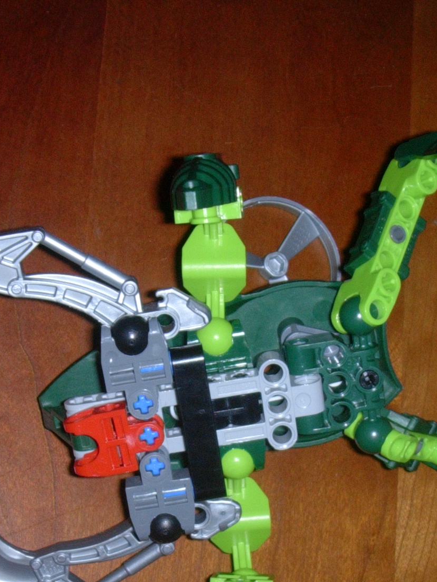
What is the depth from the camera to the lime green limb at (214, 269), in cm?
39.1
